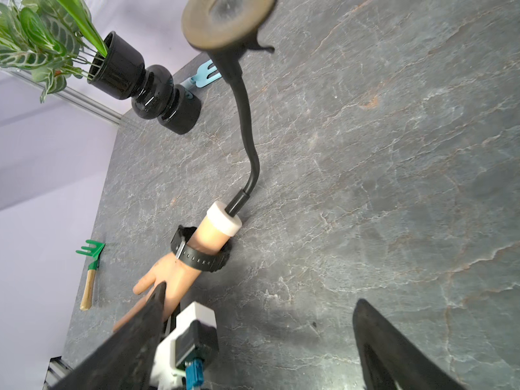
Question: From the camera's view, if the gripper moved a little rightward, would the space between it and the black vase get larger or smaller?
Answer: larger

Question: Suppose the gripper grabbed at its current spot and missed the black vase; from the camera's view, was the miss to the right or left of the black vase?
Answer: right

